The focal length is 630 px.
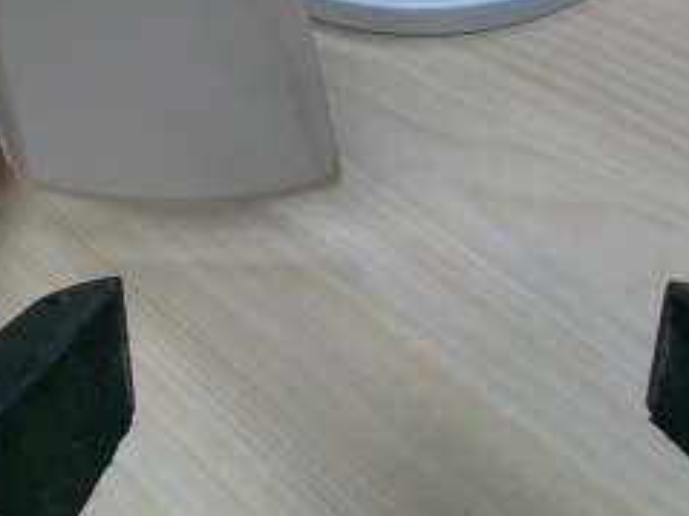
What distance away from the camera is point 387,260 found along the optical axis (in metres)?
0.198

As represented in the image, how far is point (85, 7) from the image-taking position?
16.1cm

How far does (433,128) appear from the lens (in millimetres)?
217

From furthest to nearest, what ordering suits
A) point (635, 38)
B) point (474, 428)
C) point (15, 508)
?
1. point (635, 38)
2. point (474, 428)
3. point (15, 508)

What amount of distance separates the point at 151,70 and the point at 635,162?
15.1 cm

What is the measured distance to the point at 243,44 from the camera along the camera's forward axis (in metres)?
0.164

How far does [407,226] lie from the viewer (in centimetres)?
20.2

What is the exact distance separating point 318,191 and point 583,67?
0.102 m

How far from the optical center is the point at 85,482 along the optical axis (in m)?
0.081

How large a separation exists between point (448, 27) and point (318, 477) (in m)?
0.162

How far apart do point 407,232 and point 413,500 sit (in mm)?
81

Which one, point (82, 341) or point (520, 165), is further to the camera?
point (520, 165)

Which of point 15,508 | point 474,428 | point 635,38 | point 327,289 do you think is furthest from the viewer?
point 635,38

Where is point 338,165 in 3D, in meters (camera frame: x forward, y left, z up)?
(0.195, 0.002, 0.029)

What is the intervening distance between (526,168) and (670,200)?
0.146 ft

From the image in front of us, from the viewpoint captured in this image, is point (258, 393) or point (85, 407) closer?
point (85, 407)

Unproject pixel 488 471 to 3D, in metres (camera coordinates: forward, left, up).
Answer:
(0.168, -0.039, -0.058)

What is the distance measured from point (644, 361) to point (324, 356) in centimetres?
9.1

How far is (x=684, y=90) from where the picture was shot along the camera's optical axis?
0.212 meters

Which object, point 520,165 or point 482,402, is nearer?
point 482,402

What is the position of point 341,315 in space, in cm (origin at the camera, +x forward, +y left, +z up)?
(19.2, 0.1, -1.8)

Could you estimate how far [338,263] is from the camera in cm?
19.9

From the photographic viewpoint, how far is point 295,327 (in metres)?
0.192
